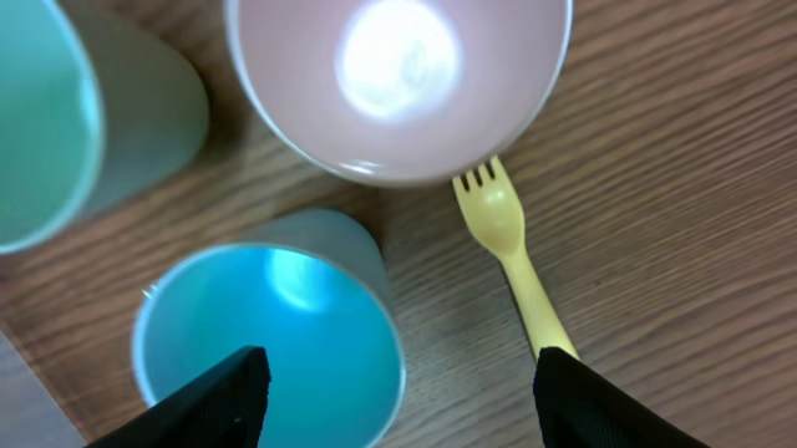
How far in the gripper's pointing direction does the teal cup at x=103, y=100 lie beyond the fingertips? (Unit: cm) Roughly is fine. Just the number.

3

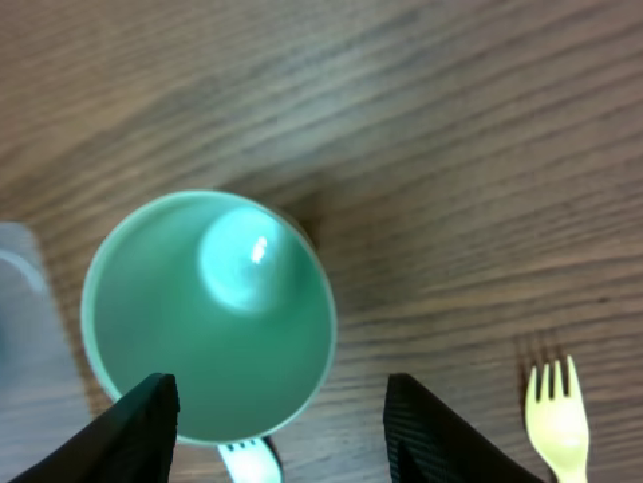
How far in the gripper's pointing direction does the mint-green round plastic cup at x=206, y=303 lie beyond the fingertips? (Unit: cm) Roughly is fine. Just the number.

9

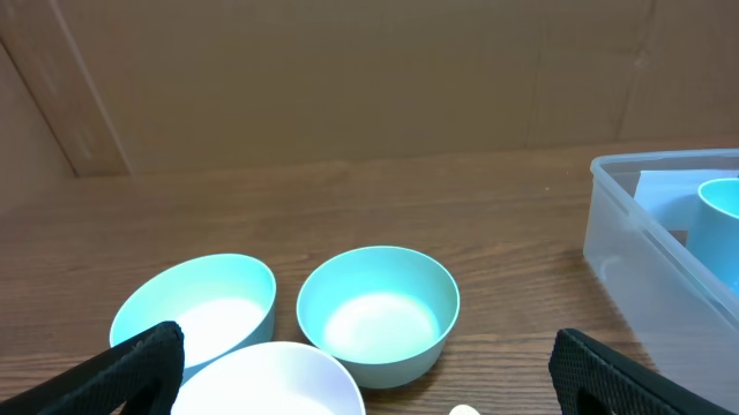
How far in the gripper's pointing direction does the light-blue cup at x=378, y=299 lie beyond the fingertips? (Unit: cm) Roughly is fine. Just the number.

19

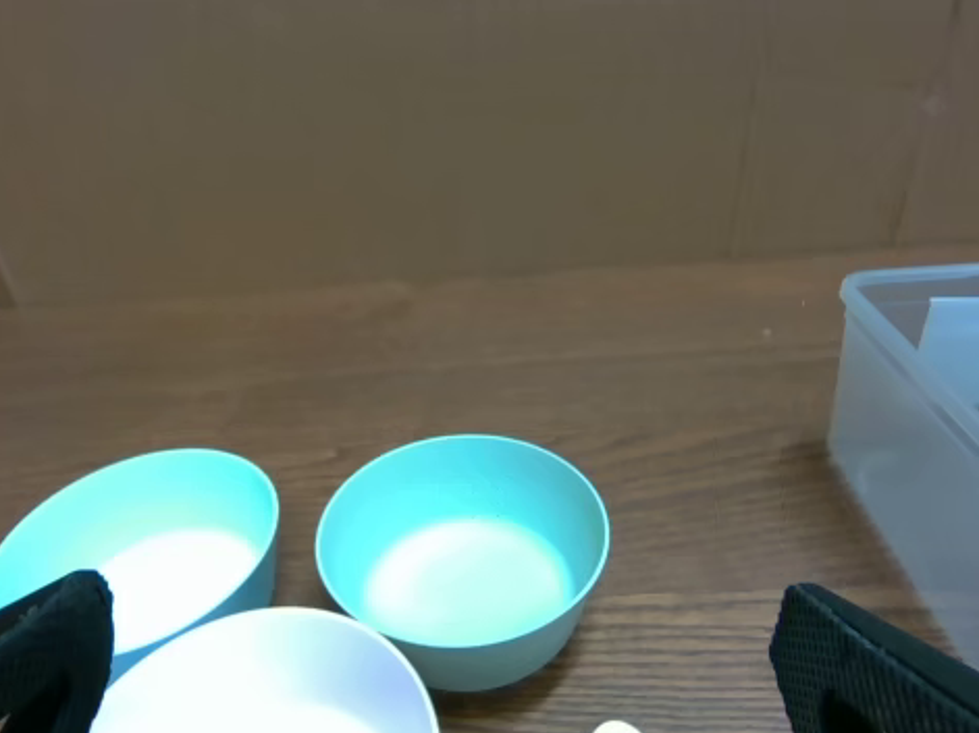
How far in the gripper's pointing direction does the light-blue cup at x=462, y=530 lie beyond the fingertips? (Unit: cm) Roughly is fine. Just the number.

19

